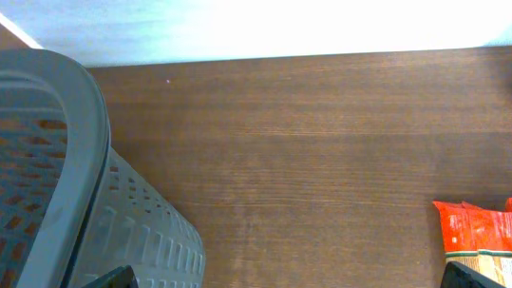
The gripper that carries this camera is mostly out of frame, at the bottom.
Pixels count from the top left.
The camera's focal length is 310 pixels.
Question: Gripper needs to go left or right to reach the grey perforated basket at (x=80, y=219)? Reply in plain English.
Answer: Looks like left.

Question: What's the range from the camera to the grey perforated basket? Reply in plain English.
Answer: Roughly 13.9 cm from the viewpoint.

